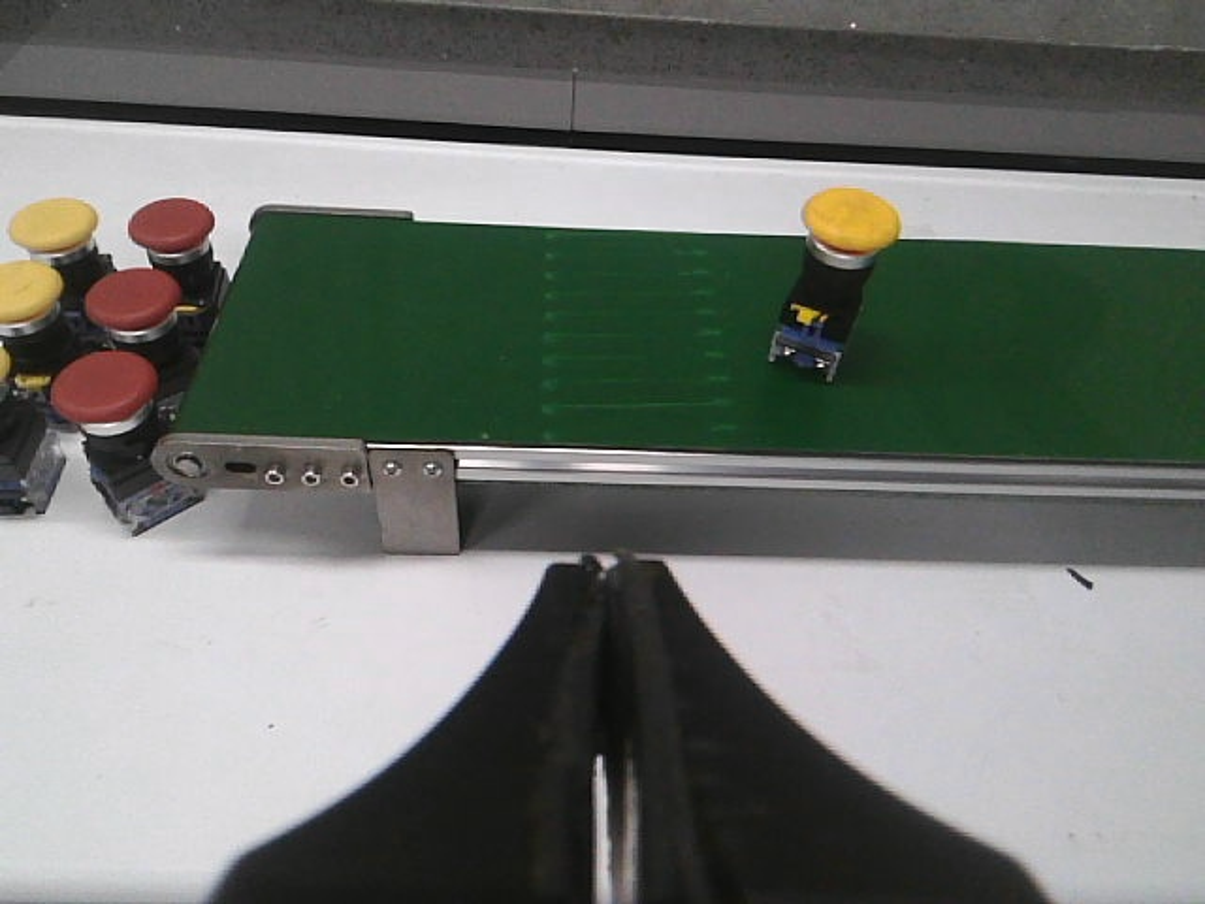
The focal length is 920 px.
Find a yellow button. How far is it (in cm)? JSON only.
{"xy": [855, 221], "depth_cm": 35.6}
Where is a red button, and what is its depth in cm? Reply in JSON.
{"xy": [174, 225], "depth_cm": 43.9}
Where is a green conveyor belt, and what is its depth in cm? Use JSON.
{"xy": [369, 328], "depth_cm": 40.6}
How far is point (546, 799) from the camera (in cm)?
6.7
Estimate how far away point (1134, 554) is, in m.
0.434
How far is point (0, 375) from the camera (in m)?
0.369
